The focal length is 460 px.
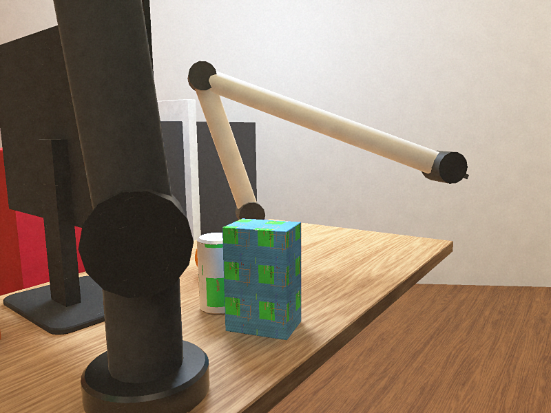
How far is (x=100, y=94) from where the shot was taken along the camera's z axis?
0.42 metres

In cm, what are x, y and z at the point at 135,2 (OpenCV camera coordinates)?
(-13.2, -19.3, 43.3)

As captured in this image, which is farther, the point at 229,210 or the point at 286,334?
the point at 229,210

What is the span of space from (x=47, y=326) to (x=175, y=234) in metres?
0.36

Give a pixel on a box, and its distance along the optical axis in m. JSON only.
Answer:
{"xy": [262, 277], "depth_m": 0.639}

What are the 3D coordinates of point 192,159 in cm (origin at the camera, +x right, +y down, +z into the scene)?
(-46.2, -26.3, 255.8)

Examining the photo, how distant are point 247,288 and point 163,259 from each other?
227 millimetres

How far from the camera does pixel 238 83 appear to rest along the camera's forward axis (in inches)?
39.44

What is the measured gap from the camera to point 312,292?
0.83 metres

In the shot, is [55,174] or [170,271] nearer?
[170,271]

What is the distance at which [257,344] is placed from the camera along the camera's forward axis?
2.071 feet

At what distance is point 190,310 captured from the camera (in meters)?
0.75

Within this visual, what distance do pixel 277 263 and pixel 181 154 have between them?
2027 millimetres

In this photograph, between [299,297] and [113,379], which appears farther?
[299,297]

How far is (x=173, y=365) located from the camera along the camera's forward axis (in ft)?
1.62

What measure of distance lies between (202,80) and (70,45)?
0.60m

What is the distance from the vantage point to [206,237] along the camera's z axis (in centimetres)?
73.3

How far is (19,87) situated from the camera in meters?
0.82
